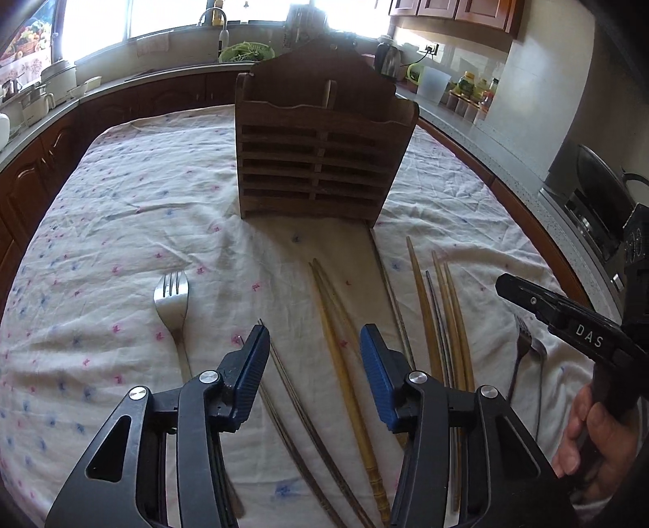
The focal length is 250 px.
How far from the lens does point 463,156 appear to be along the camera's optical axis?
0.52 meters

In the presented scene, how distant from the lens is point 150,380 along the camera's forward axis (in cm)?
13.0

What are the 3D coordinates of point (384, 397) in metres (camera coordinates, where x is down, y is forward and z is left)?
(0.045, 0.075, -0.025)

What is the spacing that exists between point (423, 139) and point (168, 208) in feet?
1.80

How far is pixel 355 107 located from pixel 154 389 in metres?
0.29

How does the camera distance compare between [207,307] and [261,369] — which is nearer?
[261,369]

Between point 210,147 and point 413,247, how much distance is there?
0.32m

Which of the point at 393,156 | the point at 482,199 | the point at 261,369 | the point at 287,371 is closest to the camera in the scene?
the point at 261,369

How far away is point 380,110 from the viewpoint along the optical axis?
0.21 meters

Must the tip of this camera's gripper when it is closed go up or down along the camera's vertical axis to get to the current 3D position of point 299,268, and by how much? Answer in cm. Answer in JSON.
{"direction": "up", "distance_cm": 3.3}

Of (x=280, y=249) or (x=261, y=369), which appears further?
(x=280, y=249)

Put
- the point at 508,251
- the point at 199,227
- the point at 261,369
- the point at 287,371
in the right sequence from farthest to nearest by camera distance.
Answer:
the point at 508,251
the point at 199,227
the point at 287,371
the point at 261,369

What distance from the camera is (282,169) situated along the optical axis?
0.20 m

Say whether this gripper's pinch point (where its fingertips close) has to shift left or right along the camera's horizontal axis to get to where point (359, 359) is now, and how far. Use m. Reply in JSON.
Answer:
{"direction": "right", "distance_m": 0.034}

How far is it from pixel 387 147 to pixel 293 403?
210 millimetres

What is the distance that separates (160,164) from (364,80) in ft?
0.94

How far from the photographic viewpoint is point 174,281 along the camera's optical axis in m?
0.18

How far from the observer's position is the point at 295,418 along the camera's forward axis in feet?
0.45

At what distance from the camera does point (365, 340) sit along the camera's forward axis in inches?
4.25

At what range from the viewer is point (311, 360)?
162 mm

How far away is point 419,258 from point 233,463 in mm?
243

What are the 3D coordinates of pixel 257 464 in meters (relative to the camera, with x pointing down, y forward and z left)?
(0.118, 0.112, 0.033)

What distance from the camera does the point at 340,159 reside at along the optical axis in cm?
20.0

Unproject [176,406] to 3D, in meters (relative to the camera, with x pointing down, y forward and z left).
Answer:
(0.046, 0.065, 0.045)

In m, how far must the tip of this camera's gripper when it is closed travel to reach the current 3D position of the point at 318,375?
0.05

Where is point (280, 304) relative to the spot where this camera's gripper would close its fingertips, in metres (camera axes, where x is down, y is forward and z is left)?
(-0.006, 0.055, 0.023)

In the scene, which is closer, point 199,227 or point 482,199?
point 199,227
